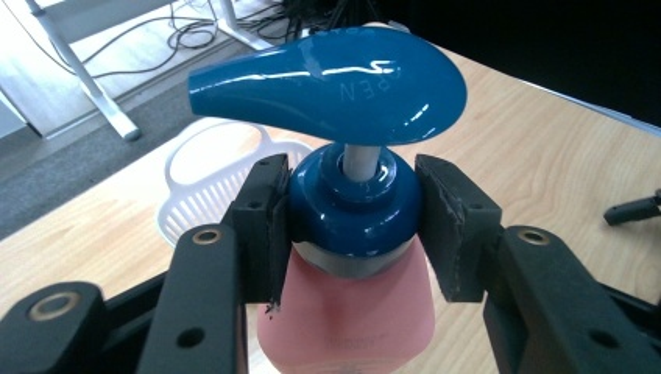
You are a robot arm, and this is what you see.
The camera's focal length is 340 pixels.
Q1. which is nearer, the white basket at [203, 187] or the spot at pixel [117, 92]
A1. That's the white basket at [203, 187].

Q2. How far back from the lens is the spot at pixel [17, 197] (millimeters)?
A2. The spot at pixel [17, 197] sits about 1201 millimeters away.

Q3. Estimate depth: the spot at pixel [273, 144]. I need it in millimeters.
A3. The depth is 298 millimeters.

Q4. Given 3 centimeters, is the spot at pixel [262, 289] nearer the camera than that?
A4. Nope

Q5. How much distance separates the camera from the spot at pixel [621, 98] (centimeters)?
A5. About 110.3 centimeters.

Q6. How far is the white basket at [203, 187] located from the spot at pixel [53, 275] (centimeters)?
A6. Close to 19.7 centimeters.

